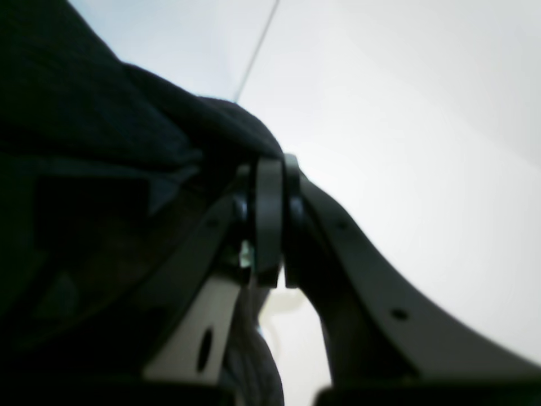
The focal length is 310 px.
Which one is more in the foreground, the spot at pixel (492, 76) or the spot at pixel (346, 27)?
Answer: The spot at pixel (346, 27).
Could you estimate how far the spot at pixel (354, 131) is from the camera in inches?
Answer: 7.2 in.
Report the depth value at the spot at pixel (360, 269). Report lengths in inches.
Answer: 2.7 in.
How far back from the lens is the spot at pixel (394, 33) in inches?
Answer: 7.3 in.
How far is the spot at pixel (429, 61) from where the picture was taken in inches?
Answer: 7.9 in.
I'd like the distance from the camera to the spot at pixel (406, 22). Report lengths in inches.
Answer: 7.4 in.
